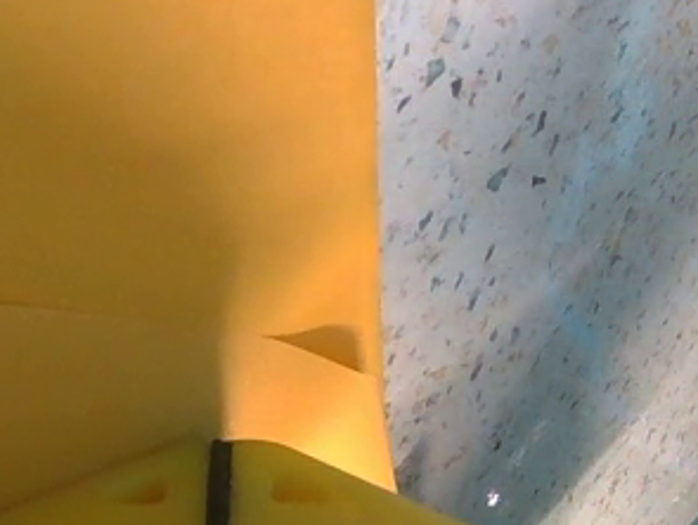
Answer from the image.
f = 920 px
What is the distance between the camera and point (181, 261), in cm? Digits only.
7.6
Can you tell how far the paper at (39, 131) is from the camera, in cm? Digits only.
5.9
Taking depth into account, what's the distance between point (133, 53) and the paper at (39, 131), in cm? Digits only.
0.9
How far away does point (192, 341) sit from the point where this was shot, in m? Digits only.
0.082
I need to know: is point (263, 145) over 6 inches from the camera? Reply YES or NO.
NO
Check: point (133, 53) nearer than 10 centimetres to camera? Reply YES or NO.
YES
